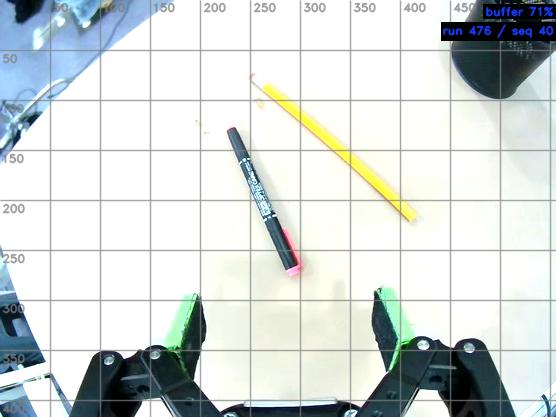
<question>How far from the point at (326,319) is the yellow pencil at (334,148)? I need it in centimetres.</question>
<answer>14 centimetres</answer>
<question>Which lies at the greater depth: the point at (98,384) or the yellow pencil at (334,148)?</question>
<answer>The yellow pencil at (334,148)</answer>
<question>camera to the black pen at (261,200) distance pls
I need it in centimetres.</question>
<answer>25 centimetres</answer>
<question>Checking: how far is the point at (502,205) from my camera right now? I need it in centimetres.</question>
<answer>23 centimetres</answer>
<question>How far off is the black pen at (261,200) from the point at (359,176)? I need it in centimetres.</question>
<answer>8 centimetres</answer>
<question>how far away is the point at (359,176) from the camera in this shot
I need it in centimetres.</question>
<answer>25 centimetres</answer>
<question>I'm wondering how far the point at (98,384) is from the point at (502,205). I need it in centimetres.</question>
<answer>30 centimetres</answer>
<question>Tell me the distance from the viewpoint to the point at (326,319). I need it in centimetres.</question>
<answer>24 centimetres</answer>
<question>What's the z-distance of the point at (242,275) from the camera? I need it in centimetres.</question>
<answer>25 centimetres</answer>
